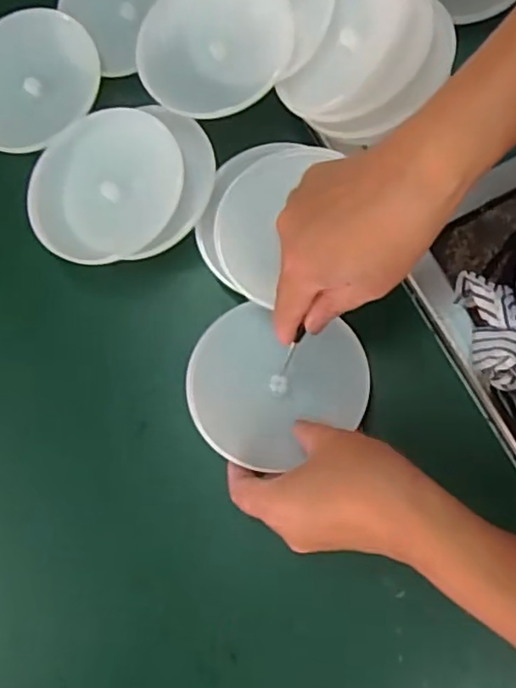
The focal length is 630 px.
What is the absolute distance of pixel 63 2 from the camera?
1.570 ft

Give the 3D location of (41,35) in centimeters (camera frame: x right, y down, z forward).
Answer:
(-16.0, -23.0, 46.5)

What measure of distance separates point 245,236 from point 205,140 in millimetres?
75

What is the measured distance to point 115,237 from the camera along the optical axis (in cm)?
43.3

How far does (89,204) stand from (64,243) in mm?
32

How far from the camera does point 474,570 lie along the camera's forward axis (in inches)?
10.85

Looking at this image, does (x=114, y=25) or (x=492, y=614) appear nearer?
(x=492, y=614)

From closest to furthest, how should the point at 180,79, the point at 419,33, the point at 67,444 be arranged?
the point at 419,33 < the point at 180,79 < the point at 67,444

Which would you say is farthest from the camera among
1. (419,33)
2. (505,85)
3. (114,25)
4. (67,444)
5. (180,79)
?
(67,444)

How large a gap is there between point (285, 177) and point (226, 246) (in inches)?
2.43

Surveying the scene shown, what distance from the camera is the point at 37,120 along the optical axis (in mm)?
483

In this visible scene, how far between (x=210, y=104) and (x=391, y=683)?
38.5 centimetres

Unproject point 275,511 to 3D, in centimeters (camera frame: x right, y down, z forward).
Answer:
(1.0, 8.7, 33.7)

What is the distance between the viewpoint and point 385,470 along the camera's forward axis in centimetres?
31.2

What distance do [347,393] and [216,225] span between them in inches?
5.55

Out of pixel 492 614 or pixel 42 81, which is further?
pixel 42 81

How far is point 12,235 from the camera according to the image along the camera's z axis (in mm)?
1628

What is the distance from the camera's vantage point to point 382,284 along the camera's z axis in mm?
317

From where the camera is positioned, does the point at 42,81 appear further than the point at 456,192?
Yes

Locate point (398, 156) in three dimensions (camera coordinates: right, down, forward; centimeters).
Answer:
(6.8, -9.1, 29.6)

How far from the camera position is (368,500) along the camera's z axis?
30.7 centimetres

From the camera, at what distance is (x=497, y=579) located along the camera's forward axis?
27.0cm

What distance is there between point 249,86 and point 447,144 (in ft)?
0.629
